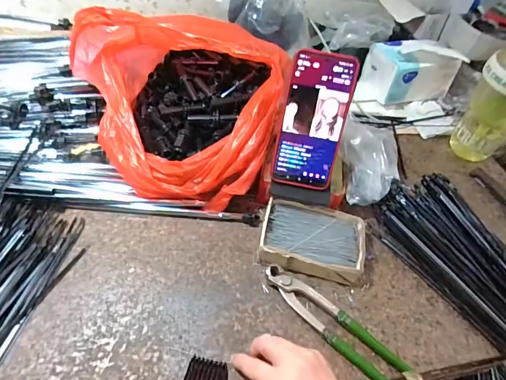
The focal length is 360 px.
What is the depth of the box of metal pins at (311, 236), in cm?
47.0
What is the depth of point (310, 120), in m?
0.441
